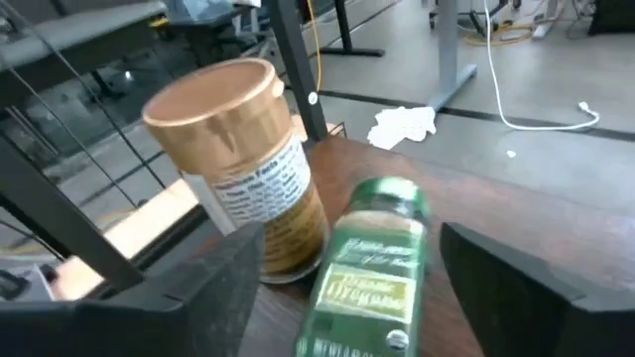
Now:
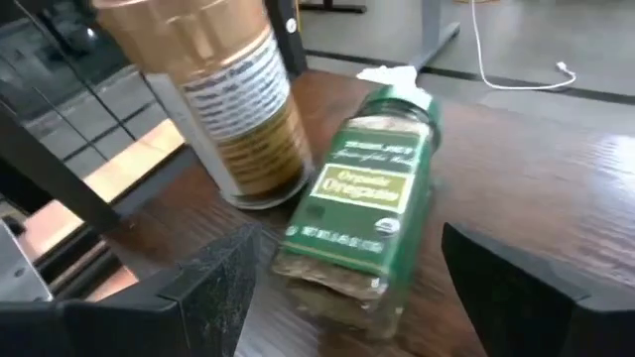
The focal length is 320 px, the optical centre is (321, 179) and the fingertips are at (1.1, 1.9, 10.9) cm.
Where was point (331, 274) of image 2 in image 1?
out of view
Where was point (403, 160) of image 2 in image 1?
[402, 262]
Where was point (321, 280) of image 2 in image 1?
out of view
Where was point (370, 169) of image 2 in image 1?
[373, 272]
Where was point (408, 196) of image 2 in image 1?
[412, 303]
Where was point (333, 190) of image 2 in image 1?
[340, 296]
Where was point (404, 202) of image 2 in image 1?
[410, 310]
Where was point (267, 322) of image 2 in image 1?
out of view
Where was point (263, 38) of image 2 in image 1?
[287, 138]
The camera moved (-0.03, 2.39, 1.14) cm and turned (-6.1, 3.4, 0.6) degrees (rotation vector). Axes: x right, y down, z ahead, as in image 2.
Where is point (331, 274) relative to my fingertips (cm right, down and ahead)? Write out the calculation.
Same point in image 1: out of view, so can't triangulate
Depth ~ 9.7 cm
Right of the camera = (x - centre x) * depth / focal length = (331 - 321) * 9.7 / 320 = 0.3 cm
Down from the camera = (y - centre y) * depth / focal length = (274 - 179) * 9.7 / 320 = 2.9 cm
Offset = (right, down, depth) - fingertips = (0.3, 2.9, 9.7) - (1.1, 1.9, 10.9) = (-0.8, 1.0, -1.2) cm
Is that point where the fingertips would close? yes
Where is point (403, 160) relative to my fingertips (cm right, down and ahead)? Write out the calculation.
Same point in image 1: (402, 262)
Lens distortion: small
With the camera's turn undone = (402, 262) rotated by (6.1, -3.4, -0.6) degrees = (381, 225)
Disparity in y = 225 - 160 = 65 px
Pixels from centre = 225 - 179 = 46 px
Depth = (focal length * move down - pixels from centre * move ahead) / disparity = (320 * 2.39 - 46 * 1.14) / 65 = (764.8 - 52.44) / 65 = 712.36 / 65 = 11.0 cm
Right of the camera = (x - centre x) * depth / focal length = (403 - 321) * 11.0 / 320 = 2.8 cm
Down from the camera = (y - centre y) * depth / focal length = (160 - 179) * 11.0 / 320 = -0.7 cm
Offset = (right, down, depth) - fingertips = (2.8, -0.7, 11.0) - (1.1, 1.9, 10.9) = (1.7, -2.6, 0.1) cm
Is that point where the fingertips would close? no
